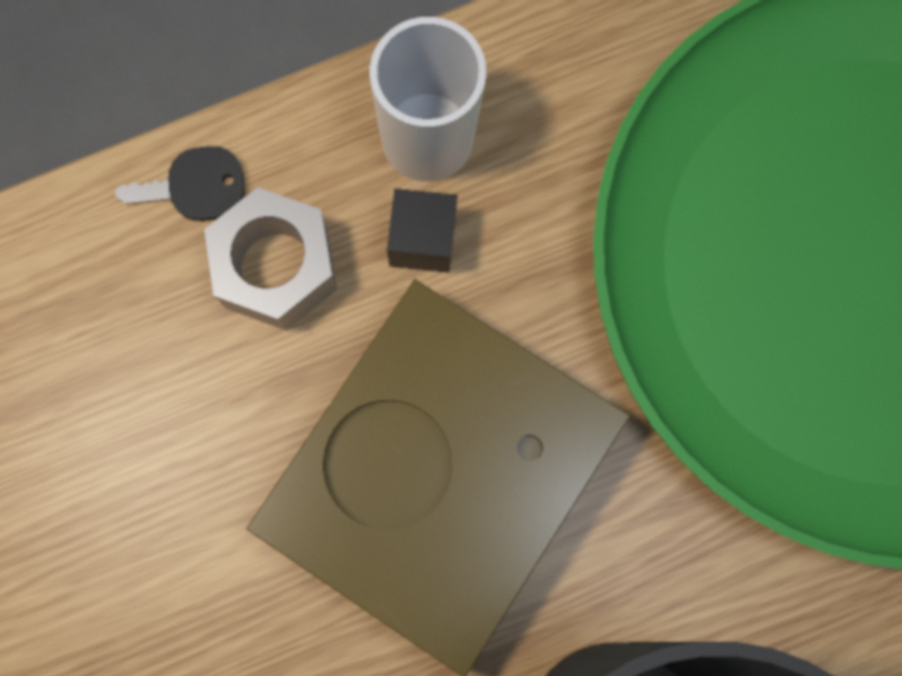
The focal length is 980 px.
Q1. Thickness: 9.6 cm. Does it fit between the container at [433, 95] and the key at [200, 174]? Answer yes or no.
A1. No.

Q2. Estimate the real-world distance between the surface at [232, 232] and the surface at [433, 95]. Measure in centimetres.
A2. ~8.6 cm.

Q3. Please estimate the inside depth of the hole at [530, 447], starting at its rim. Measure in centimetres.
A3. ~0.4 cm.

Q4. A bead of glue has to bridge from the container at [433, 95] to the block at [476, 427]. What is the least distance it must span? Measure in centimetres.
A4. ~4.0 cm.

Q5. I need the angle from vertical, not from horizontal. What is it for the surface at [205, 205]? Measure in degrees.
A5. ~90°.

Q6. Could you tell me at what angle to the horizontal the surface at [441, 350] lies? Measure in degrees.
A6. ~0°.

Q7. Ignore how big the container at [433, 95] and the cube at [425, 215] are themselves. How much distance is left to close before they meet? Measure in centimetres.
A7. ~1.0 cm.

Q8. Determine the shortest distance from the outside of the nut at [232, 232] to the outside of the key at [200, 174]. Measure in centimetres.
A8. ~0.6 cm.

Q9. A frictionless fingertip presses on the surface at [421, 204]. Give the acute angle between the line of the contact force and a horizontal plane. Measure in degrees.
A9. ~90°.

